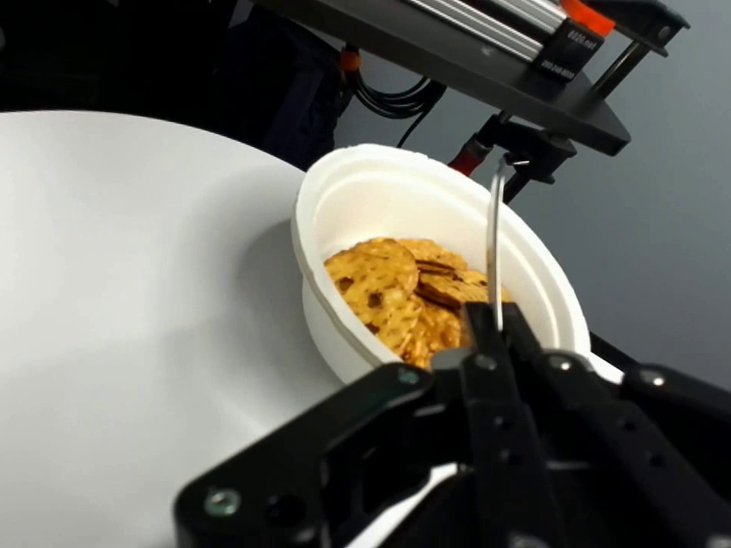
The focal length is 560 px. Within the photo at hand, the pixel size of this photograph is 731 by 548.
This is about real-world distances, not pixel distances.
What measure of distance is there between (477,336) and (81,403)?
0.14m

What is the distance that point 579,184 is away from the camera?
4.877ft

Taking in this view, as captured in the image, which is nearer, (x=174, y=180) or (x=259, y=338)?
(x=259, y=338)

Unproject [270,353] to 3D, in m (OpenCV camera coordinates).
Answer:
(-0.042, 0.035, 0.250)

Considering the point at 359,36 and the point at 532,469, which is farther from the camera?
the point at 359,36

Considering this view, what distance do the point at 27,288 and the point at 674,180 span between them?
149.2cm

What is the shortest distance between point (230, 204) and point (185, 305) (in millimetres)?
72

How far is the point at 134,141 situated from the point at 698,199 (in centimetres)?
145.4

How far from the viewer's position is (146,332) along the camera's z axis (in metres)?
0.23

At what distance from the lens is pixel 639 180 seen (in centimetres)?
141.5

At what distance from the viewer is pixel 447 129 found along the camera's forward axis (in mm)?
1495

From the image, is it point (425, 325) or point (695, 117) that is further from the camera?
point (695, 117)

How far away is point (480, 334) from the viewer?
0.14 meters

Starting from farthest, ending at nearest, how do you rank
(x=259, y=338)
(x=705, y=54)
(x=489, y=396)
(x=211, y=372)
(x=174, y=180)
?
(x=705, y=54) > (x=174, y=180) > (x=259, y=338) > (x=211, y=372) > (x=489, y=396)

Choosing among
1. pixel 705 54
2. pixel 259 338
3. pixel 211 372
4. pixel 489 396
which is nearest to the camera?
pixel 489 396

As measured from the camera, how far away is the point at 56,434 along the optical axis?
192 mm

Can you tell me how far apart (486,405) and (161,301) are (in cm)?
17.6

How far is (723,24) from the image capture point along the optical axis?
117.6 cm

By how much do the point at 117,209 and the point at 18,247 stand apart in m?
0.04

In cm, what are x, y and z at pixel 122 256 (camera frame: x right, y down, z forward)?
(-10.5, -0.7, 24.6)

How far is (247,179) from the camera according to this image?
0.31m

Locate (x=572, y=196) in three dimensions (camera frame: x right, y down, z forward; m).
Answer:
(0.568, -0.212, 1.512)

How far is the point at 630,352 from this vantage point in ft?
5.59
